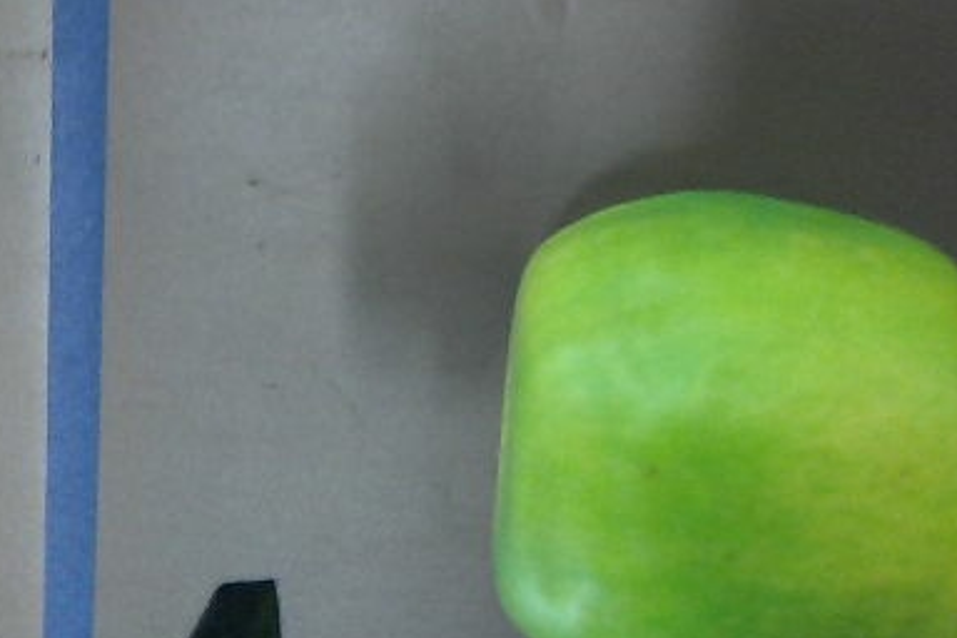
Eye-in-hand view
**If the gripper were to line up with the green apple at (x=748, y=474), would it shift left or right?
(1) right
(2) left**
(1)

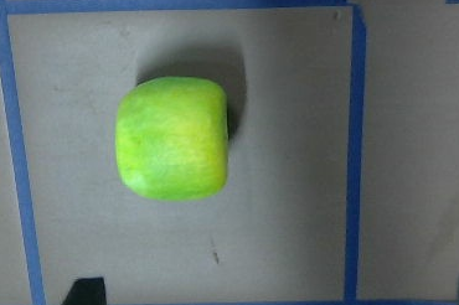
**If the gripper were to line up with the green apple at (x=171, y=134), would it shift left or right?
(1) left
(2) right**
(1)

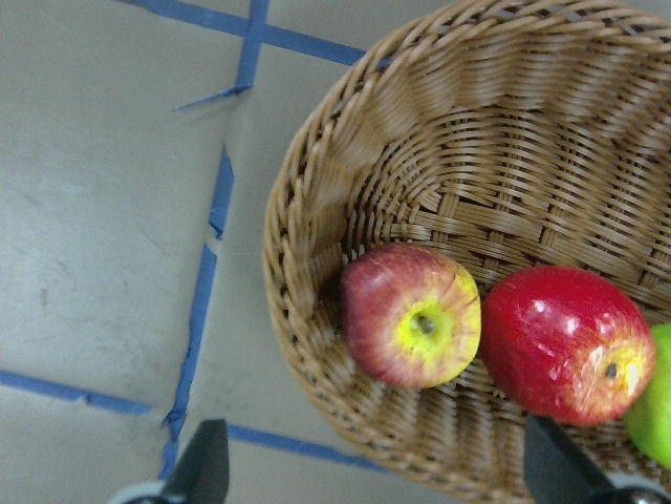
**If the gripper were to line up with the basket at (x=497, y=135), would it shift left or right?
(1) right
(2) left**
(1)

